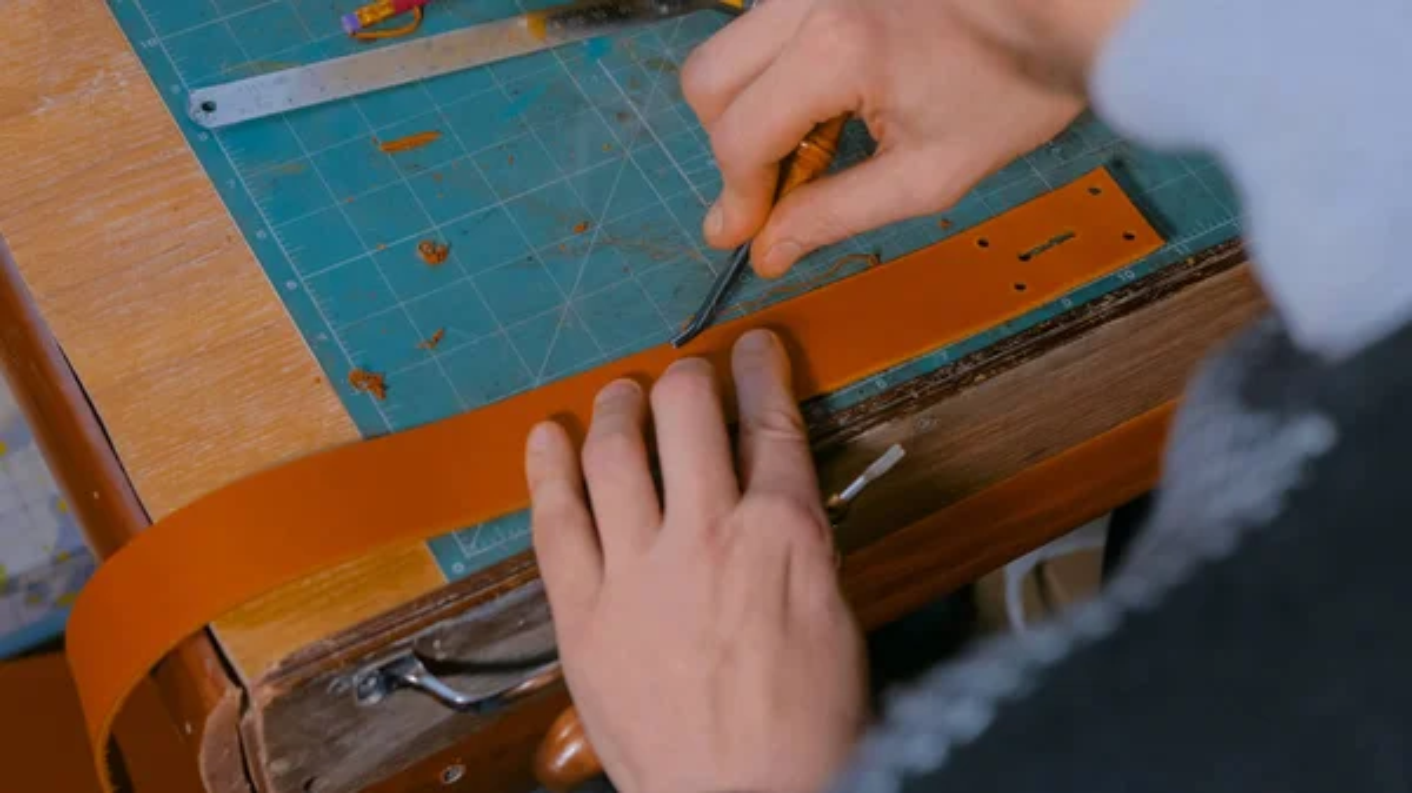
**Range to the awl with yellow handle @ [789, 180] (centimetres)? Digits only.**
66.9

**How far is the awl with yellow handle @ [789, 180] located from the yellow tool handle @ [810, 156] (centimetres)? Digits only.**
1.6

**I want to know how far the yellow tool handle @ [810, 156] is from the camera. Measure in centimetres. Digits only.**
65.7

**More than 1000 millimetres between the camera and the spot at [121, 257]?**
No

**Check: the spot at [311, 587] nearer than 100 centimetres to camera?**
Yes

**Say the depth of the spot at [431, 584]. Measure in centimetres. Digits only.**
64.9

